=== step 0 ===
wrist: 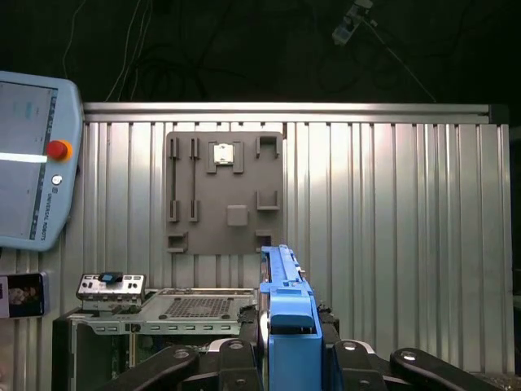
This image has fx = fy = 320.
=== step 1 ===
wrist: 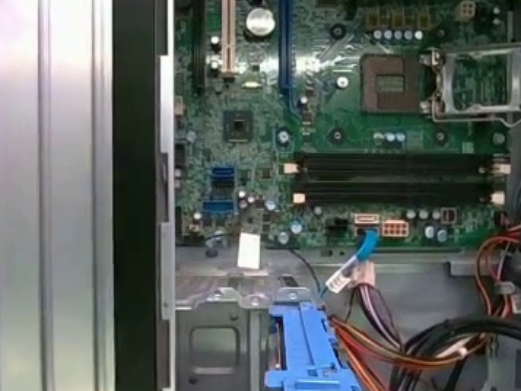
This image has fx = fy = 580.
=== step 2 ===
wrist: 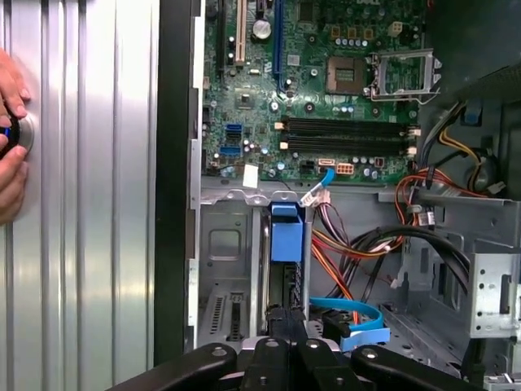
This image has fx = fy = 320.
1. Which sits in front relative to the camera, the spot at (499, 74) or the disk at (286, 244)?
the disk at (286, 244)
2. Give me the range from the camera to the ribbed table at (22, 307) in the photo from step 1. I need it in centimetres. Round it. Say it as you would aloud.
forty-three centimetres
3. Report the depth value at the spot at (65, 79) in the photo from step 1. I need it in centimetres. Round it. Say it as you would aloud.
forty-three centimetres
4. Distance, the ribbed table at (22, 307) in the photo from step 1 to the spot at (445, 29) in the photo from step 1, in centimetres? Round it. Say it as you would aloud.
thirty-seven centimetres
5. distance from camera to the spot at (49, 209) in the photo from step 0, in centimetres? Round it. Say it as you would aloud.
fifty-four centimetres
